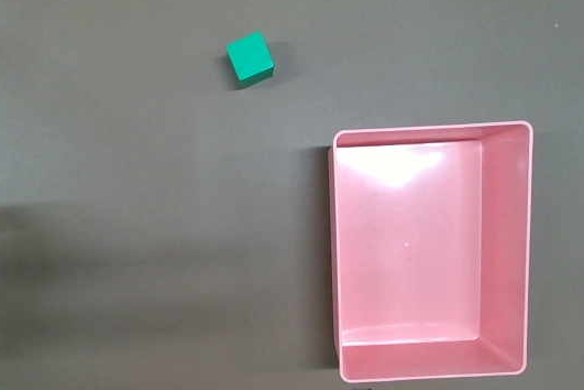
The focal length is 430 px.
(1) A card covers exactly one half of the image, right or left. Which half must it be if the pink bin near x=432, y=201 is hidden?
A. left
B. right
Solution: B
(2) With 12 o'clock as straight ahead, which is closer to the direction of the pink bin near x=432, y=201 for a viewer in front of the camera looking back at it: 9 o'clock or 3 o'clock?
A. 3 o'clock
B. 9 o'clock
Solution: B
